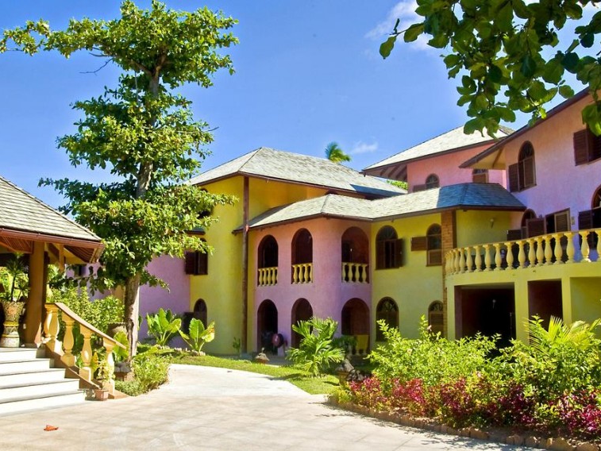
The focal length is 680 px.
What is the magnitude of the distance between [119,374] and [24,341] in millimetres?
1990

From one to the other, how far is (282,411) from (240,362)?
33.6 feet

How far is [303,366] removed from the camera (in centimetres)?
1799

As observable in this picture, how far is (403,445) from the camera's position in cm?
854

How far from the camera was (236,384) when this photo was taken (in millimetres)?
15376

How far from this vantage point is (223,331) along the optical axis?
88.5 ft

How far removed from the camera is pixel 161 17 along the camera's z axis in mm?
16720

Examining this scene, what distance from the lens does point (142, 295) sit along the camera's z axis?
2809cm

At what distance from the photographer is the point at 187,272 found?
29002 millimetres

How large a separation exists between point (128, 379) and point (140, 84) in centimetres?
792

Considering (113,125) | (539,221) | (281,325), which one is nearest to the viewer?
(113,125)

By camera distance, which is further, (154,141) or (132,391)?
(154,141)

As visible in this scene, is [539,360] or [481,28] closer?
[481,28]

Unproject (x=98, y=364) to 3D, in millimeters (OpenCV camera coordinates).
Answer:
(-3833, 2637, 12857)

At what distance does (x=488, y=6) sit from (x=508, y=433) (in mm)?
6562

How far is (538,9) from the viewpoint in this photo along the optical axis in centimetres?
401

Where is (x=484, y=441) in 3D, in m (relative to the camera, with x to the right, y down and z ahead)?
(2.39, 2.80, 8.94)

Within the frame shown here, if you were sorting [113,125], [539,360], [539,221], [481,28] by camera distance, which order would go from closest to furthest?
[481,28] → [539,360] → [113,125] → [539,221]

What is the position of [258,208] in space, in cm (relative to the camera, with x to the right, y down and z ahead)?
(-170, -69, 2748)

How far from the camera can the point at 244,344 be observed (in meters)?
26.2

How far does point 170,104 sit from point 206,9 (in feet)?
8.17

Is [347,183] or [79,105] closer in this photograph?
[79,105]

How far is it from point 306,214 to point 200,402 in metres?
11.9
